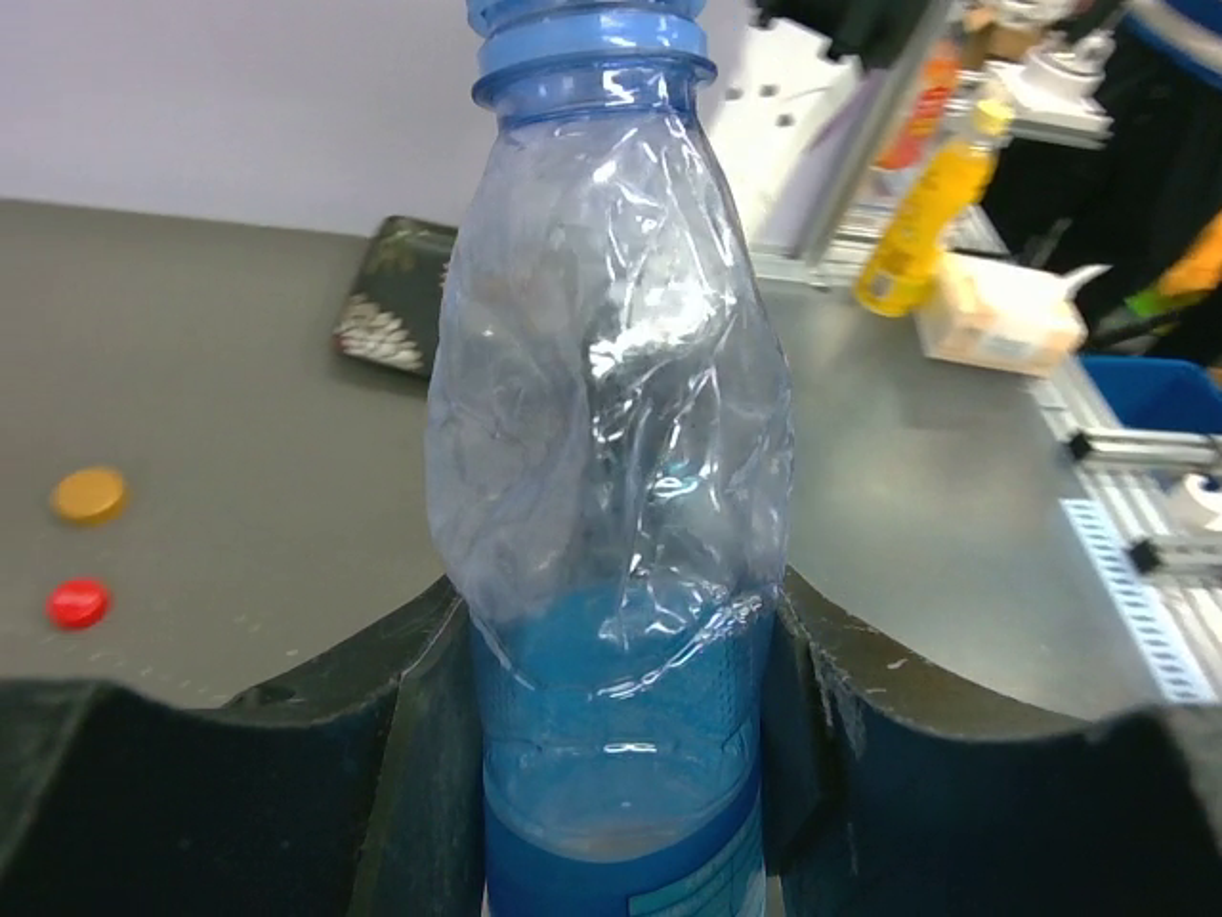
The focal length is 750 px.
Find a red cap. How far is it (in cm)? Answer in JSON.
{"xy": [77, 604], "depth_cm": 44.1}
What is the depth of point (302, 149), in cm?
67.4
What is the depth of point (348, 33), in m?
0.609
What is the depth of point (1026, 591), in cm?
61.8
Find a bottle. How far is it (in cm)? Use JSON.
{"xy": [611, 440], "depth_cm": 8.7}
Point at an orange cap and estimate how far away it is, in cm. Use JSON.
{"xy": [88, 493], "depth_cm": 48.6}
